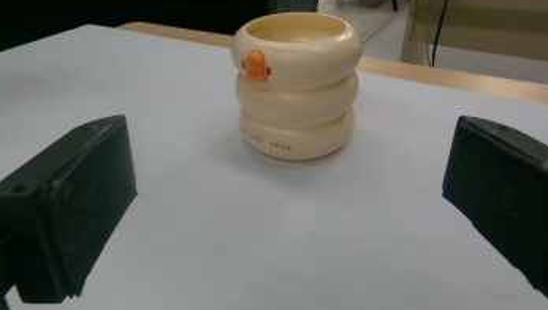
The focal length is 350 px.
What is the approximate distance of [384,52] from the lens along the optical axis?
2258 millimetres

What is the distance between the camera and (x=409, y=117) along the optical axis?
33.8 centimetres

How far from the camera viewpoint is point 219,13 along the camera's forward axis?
153.5 centimetres

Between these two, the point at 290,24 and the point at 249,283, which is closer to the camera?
the point at 249,283

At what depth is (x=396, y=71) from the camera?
0.467 meters

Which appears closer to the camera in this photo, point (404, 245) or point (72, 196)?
point (72, 196)

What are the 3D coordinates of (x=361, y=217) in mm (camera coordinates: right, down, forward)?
(60, 42, 237)

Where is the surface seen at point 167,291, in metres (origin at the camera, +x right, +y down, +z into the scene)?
(-0.061, 0.078, 0.198)

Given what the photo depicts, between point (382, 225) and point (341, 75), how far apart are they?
0.108 m

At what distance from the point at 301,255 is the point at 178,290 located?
75 mm

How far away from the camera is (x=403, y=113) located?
0.346 meters

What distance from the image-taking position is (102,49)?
53.3 cm

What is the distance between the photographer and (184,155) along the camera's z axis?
303 millimetres

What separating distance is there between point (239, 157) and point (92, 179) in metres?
0.225

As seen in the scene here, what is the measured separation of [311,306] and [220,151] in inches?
6.31

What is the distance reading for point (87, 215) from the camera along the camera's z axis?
71 mm

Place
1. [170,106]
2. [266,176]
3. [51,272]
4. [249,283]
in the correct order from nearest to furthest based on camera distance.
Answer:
[51,272]
[249,283]
[266,176]
[170,106]

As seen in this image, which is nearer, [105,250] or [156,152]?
[105,250]

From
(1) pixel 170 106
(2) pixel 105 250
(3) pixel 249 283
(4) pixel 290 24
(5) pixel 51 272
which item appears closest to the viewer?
(5) pixel 51 272

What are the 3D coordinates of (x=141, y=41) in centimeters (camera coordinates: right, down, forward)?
(-21.9, -18.8, 55.8)

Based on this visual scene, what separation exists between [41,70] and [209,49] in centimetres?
23.7

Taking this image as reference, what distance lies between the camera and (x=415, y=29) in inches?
56.65

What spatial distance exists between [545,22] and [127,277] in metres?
1.560
